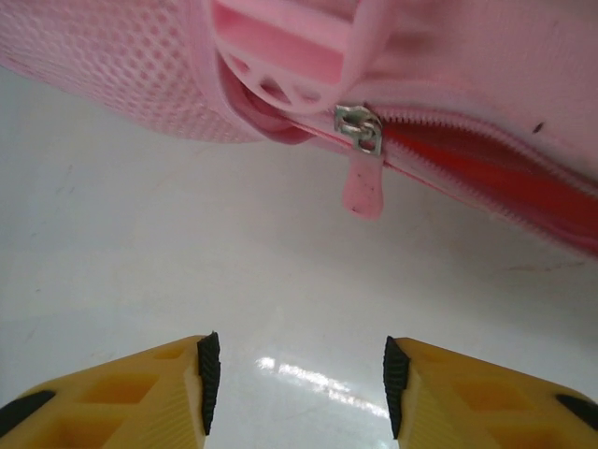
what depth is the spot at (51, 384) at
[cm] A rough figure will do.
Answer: Around 7 centimetres.
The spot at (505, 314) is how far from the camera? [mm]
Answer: It's roughly 145 millimetres from the lens.
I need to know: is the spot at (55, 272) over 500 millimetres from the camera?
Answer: No.
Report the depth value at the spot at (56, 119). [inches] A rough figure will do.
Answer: Roughly 11 inches.
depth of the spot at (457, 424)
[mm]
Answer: The depth is 57 millimetres.
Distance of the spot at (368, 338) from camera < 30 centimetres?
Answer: Yes.
